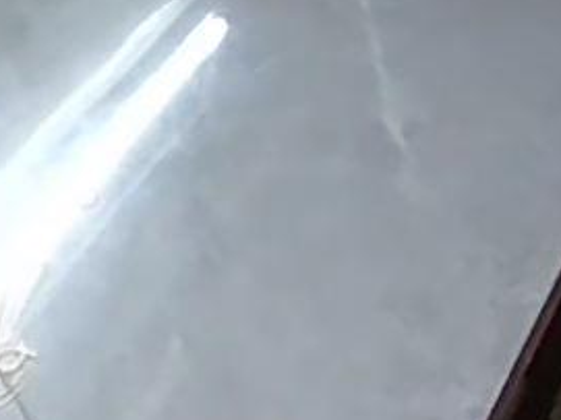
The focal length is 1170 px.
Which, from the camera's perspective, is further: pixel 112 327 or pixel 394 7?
pixel 394 7

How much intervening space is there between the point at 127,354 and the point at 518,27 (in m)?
0.24

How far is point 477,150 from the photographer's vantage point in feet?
1.63

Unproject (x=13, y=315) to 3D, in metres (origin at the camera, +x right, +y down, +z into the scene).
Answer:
(-0.099, 0.039, 0.436)

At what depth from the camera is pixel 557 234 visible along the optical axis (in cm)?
46.8

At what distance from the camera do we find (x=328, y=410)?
16.80 inches

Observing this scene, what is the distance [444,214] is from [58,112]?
0.550 feet

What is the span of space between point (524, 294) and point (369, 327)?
0.06 metres

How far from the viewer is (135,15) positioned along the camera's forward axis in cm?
52.3

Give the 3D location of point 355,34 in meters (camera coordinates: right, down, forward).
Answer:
(0.034, -0.081, 0.531)

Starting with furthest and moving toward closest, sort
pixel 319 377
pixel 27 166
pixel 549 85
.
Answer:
pixel 549 85 > pixel 27 166 > pixel 319 377

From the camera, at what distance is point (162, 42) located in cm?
51.4

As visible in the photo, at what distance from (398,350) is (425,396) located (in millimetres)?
21

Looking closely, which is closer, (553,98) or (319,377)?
(319,377)

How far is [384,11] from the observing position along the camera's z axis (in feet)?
1.76

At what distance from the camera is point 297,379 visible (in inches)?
16.99

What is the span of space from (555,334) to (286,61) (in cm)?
16.3

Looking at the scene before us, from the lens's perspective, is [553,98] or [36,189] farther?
[553,98]

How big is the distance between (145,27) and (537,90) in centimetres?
17.8

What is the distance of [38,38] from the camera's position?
0.52m

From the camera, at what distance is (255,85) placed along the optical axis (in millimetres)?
504

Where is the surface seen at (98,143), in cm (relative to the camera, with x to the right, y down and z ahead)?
(-7.6, -2.8, 48.4)

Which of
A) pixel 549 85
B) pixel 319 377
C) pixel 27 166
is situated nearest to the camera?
pixel 319 377
